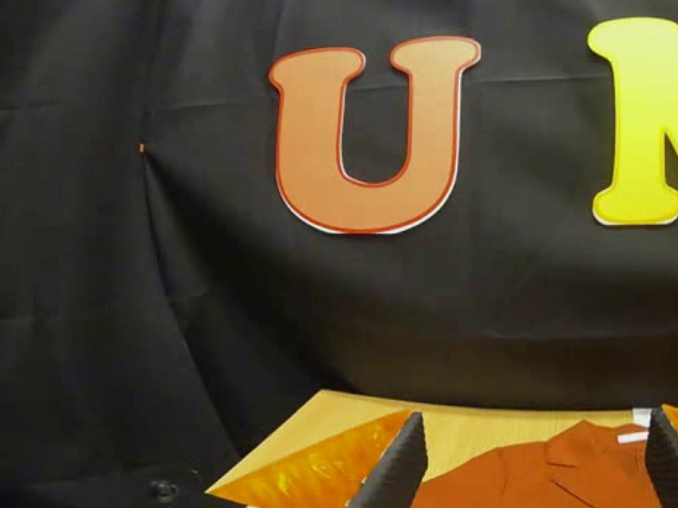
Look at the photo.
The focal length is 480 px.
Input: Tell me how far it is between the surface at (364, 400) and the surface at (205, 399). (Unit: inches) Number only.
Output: 13
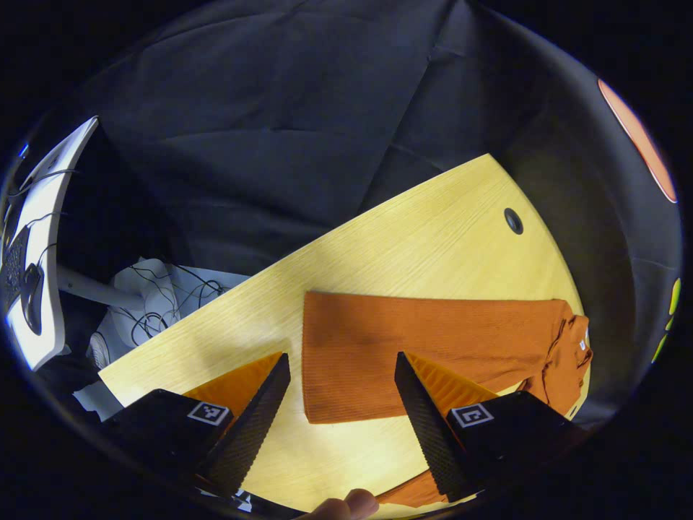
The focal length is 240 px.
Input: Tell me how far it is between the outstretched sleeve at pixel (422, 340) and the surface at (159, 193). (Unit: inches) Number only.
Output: 35
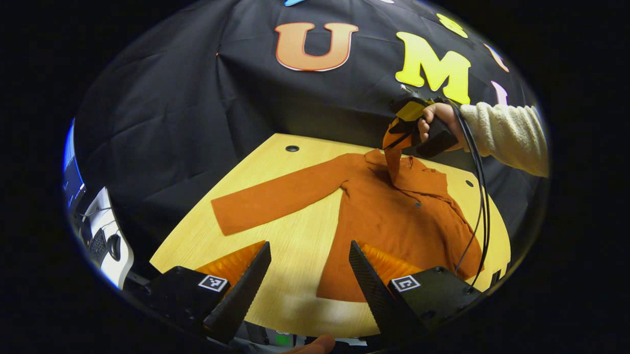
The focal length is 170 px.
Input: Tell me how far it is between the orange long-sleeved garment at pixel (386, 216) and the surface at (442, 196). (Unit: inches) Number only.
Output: 9
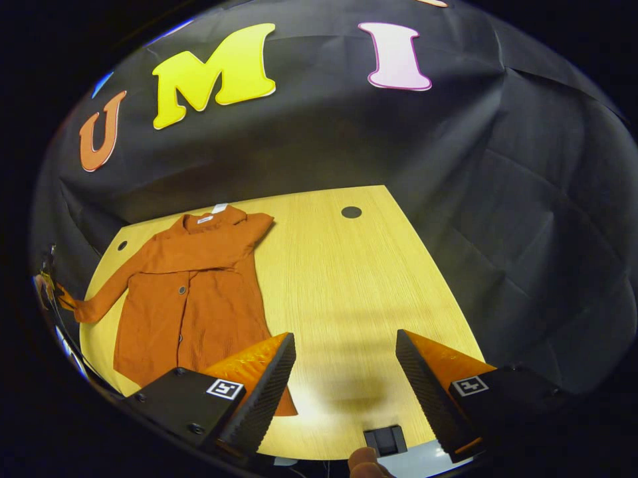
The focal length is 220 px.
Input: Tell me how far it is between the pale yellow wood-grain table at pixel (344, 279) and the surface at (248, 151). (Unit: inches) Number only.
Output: 18
